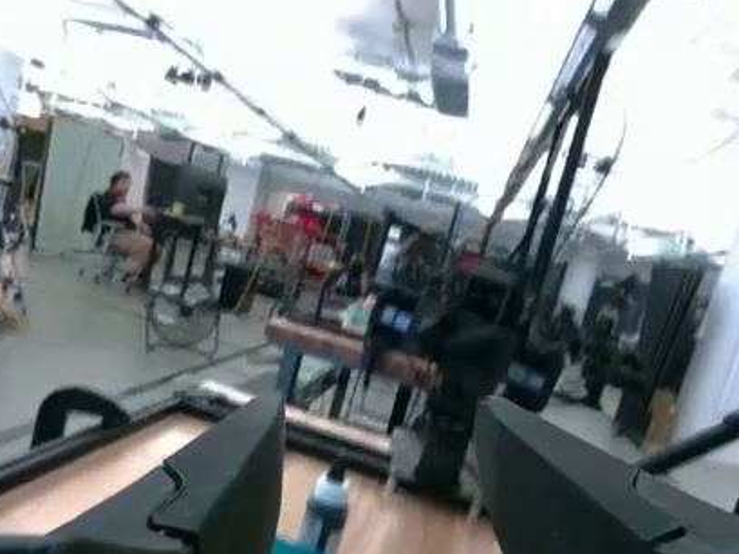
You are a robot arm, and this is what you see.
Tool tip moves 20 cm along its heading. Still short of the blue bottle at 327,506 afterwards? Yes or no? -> Yes.
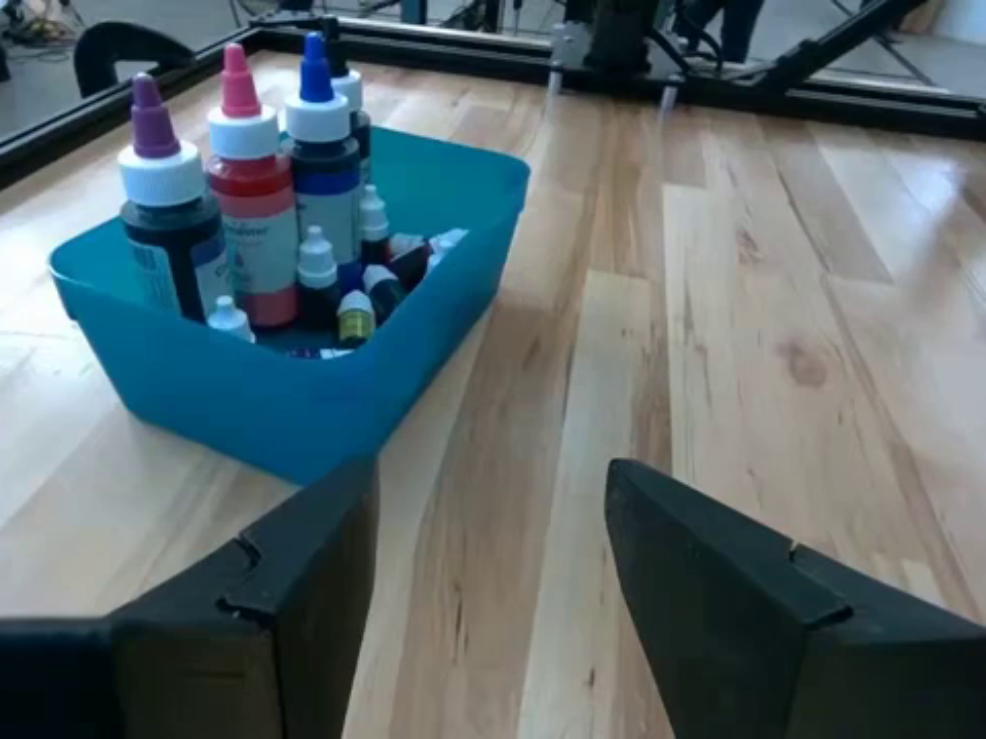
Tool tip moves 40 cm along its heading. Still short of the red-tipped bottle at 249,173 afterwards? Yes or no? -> No.
